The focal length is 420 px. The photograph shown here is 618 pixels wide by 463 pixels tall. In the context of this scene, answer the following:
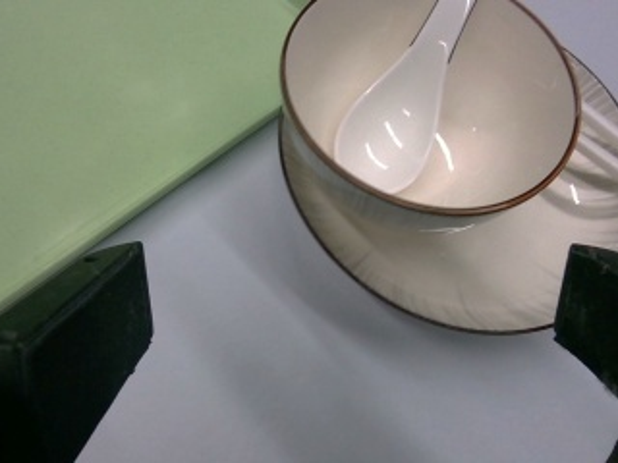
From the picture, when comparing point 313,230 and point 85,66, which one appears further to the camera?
point 85,66

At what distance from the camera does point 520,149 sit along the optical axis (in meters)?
0.18

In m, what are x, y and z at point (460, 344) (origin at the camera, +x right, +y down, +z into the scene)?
(0.071, 0.053, 0.195)

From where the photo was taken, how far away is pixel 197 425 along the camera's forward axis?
6.83 inches

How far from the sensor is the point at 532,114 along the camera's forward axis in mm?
179

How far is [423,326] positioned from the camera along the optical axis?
0.20 m

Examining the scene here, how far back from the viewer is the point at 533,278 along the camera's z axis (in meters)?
0.20

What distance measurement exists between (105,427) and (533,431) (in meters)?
0.18

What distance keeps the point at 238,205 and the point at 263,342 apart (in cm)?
6.9

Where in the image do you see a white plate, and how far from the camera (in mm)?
(487,280), 199 mm

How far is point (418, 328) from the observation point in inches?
7.72

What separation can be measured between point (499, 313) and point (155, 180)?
0.569 ft

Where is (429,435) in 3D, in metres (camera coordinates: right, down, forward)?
(0.052, 0.088, 0.180)

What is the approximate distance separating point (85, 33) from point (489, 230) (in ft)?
0.81

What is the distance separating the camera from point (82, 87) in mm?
225

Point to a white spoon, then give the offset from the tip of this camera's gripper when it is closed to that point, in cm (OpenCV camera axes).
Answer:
(394, 116), offset (3.0, -6.0, 8.4)

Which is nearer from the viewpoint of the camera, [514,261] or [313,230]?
[313,230]

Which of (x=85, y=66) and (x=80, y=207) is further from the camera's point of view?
(x=85, y=66)

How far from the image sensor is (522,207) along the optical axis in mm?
216
